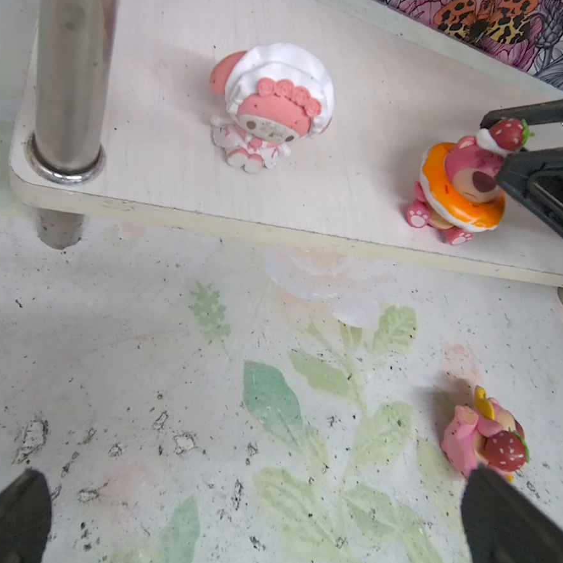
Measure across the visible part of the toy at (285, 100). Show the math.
Actual span ≈ 6.2 cm
Endpoints: (211, 122), (332, 87)
Apparent span = √((332 - 211)² + (122 - 87)²) = 126 px
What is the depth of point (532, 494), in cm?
30.3
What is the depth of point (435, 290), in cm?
34.8
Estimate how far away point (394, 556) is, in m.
0.24
